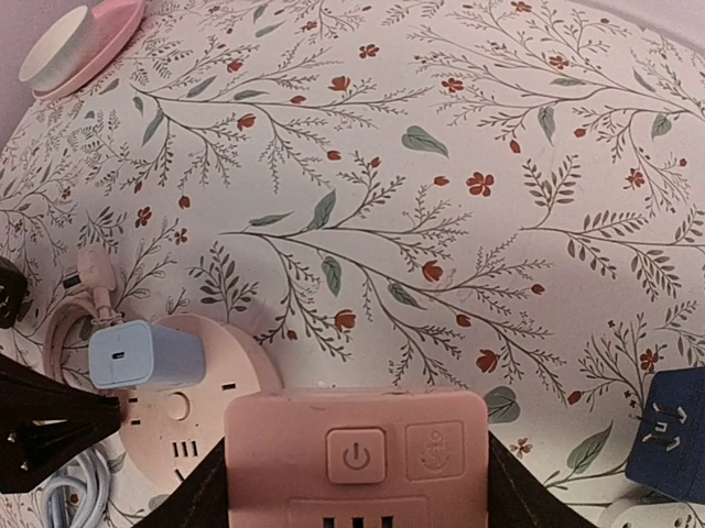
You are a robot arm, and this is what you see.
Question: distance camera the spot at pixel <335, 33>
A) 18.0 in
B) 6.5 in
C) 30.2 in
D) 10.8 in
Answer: D) 10.8 in

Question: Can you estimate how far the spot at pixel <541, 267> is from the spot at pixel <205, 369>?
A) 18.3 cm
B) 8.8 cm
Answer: A) 18.3 cm

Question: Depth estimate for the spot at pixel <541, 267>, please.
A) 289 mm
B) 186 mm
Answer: B) 186 mm

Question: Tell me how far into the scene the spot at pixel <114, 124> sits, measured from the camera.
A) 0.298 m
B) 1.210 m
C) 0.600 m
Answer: A) 0.298 m

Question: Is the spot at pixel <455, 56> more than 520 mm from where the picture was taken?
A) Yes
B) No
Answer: B) No

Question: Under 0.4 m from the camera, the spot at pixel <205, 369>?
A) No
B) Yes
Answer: B) Yes

